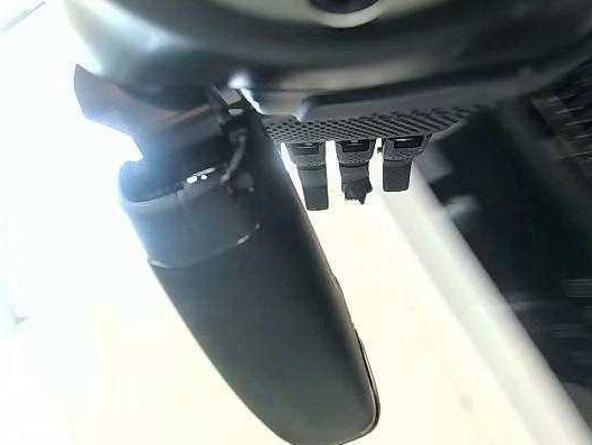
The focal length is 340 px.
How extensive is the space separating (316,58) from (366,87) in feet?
0.03

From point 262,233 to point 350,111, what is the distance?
27mm

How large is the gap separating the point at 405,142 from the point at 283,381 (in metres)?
0.10

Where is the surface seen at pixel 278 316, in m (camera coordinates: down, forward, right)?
(0.019, 0.068, -0.004)

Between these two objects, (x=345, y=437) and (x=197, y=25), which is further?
(x=345, y=437)

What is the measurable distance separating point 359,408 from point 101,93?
0.09 m

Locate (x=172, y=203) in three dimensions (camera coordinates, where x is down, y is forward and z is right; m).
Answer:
(-0.003, 0.057, -0.021)

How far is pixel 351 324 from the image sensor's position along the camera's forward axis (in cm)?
8.0

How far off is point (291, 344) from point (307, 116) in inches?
1.82

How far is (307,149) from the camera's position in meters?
0.13

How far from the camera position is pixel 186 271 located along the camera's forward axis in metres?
0.06

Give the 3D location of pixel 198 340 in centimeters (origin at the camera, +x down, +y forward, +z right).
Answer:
(2.4, 7.1, -2.0)

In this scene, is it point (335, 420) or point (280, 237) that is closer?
point (280, 237)

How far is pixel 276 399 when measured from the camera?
0.255 ft

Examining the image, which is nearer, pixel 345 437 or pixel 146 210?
pixel 146 210

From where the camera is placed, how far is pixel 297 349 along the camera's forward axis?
0.07m

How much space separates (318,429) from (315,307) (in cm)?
3.8

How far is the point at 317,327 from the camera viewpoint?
7.1 cm

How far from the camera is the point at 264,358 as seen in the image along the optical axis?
7.2 centimetres

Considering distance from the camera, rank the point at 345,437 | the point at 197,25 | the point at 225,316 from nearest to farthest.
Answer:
the point at 197,25
the point at 225,316
the point at 345,437

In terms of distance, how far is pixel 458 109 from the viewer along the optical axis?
63mm

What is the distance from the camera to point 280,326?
6.9cm

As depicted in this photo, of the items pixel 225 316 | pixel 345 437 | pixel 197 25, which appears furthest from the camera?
pixel 345 437
